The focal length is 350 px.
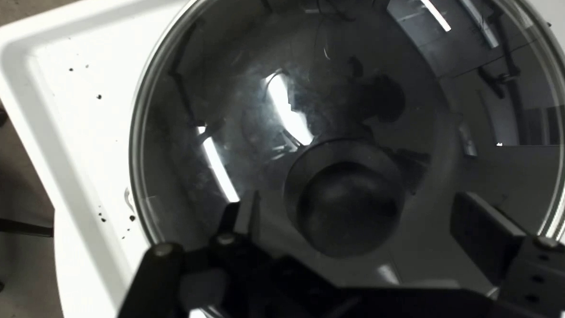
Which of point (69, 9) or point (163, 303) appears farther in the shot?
point (69, 9)

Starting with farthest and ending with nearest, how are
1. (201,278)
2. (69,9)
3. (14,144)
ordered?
(14,144) → (69,9) → (201,278)

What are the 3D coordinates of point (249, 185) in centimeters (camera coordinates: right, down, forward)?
(-2.7, 2.2, 28.8)

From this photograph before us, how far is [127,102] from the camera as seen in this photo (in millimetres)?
305

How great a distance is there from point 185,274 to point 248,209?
3.9 cm

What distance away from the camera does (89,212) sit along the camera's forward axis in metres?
0.34

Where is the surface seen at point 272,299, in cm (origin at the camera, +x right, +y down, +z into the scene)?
(-0.2, 3.6, 8.8)

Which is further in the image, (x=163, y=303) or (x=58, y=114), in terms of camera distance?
(x=58, y=114)

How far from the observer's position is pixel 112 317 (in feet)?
1.19

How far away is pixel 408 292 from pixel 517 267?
31mm

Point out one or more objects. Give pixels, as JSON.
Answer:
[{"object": "glass lid", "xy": [249, 111]}]

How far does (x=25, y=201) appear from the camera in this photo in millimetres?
1185

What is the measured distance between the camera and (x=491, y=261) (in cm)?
13.0

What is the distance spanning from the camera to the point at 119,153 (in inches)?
12.66

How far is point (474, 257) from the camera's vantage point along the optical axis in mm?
141

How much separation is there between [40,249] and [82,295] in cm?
110.9

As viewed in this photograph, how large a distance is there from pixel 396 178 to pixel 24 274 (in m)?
1.57

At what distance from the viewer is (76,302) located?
1.234ft
